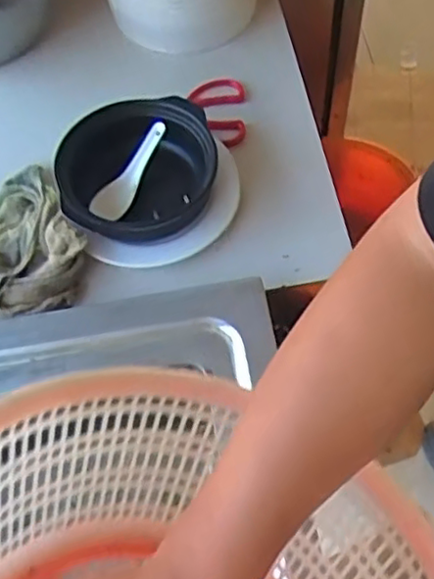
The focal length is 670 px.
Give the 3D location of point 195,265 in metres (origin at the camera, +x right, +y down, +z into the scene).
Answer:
(-0.021, -0.024, 0.680)

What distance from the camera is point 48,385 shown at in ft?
1.296

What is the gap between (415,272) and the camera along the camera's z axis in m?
0.335

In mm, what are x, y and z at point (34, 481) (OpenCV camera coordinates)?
(-112, 118, 420)

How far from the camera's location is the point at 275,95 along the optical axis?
2.610 ft

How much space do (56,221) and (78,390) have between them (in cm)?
31.6

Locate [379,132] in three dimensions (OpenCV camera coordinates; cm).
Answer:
(41.1, -39.6, 167.2)

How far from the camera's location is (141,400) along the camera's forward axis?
43.4 cm

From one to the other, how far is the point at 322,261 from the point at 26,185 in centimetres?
32.5

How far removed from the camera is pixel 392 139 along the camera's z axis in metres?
1.681

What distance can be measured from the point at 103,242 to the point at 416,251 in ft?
1.302

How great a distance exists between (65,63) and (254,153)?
268 millimetres

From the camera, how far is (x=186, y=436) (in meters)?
0.453

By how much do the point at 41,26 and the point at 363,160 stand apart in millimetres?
610

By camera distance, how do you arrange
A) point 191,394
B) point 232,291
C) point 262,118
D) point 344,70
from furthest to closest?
point 344,70
point 262,118
point 232,291
point 191,394

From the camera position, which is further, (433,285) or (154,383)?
(154,383)

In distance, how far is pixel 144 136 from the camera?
2.345ft

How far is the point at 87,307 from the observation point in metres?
0.643

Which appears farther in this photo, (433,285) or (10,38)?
(10,38)

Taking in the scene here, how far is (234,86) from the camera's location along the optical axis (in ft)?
2.615

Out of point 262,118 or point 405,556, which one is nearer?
point 405,556

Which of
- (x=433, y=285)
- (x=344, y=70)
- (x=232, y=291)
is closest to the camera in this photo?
(x=433, y=285)

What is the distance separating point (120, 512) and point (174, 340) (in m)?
0.195
